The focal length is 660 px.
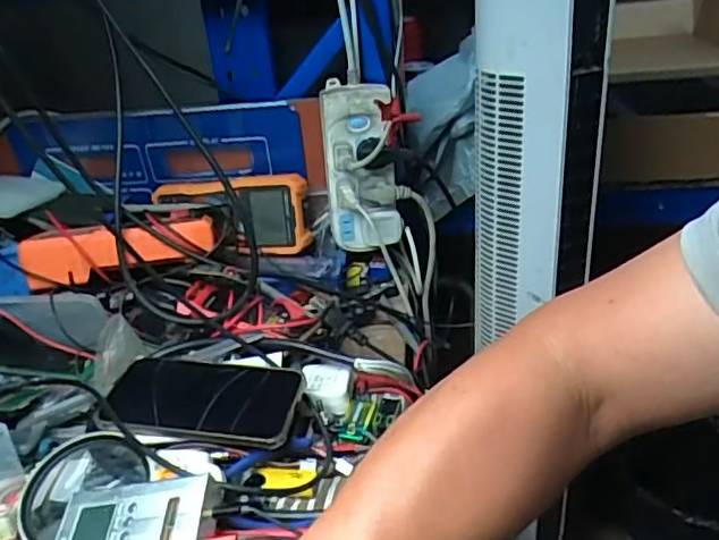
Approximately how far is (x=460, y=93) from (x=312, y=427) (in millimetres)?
495

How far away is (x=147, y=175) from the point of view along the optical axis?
2.486 ft

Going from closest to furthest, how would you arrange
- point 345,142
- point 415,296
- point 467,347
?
point 345,142
point 415,296
point 467,347

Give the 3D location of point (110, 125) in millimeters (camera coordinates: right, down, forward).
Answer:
(-265, -154, 707)

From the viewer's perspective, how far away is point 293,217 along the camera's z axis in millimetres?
724

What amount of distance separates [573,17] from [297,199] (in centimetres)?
32.5

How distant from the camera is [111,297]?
666 mm

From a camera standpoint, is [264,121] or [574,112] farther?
[264,121]

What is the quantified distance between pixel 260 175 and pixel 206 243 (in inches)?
5.21

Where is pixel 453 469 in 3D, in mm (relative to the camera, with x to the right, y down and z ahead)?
(46, 98, 327)

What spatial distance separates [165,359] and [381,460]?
0.326 meters

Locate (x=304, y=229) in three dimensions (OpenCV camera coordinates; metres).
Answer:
(-0.061, -0.045, 0.740)

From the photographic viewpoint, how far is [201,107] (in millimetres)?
724

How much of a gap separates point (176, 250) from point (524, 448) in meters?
0.414

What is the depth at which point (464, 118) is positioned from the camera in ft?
2.792

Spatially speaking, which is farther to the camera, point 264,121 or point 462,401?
point 264,121

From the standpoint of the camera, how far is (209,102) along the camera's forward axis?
28.77 inches

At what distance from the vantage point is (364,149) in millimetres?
713

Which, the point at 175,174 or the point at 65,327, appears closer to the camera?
the point at 65,327

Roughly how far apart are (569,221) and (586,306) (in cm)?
37.2

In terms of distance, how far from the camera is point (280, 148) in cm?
75.7

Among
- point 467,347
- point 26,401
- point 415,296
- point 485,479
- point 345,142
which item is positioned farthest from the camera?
point 467,347

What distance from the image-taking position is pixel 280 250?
736 millimetres
